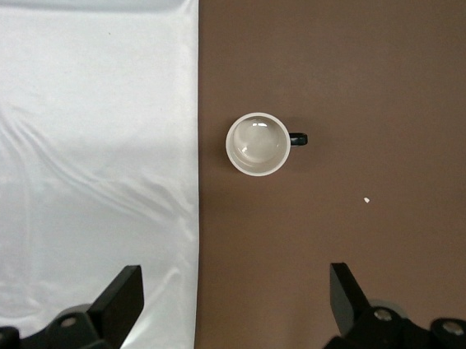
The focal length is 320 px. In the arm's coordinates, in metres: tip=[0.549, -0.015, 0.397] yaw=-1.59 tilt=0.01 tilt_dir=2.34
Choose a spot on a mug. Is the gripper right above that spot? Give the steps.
Mug: at (258, 143)
Where the gripper would land: (251, 158)
Offset right in the image ~ 0.011 m
Offset up in the image ~ 0.026 m
Image right, in the arm's axes = (cos(yaw), sin(yaw)) = (cos(-1.59), sin(-1.59)) = (-0.019, -1.000)
Image up, in the arm's axes = (-sin(yaw), cos(yaw)) = (1.000, -0.019)
Move = offset right * image right + offset up * image up = 0.011 * (-0.019, -1.000) + 0.026 * (1.000, -0.019) = (0.026, -0.011) m
Target = tip + move = (0.549, -0.015) + (0.026, -0.011) = (0.575, -0.026) m
Distance to move = sqrt(0.026**2 + (-0.011)**2) = 0.028 m
Lined up (within 0.02 m)? 0.028 >= 0.02, so no
